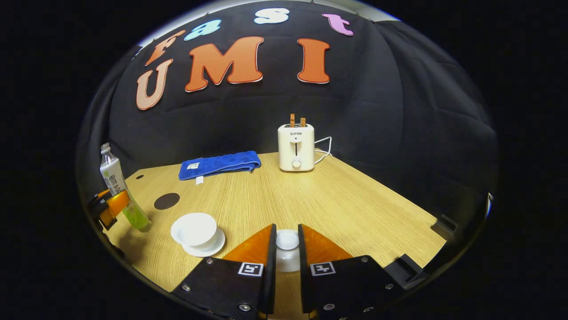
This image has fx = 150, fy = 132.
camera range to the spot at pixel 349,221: 24.7 centimetres
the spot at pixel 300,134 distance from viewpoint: 47.4 centimetres
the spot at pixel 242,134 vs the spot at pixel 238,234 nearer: The spot at pixel 238,234
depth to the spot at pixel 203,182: 45.3 centimetres
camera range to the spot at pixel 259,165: 59.1 centimetres
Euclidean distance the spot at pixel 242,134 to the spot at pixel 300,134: 32.3 centimetres
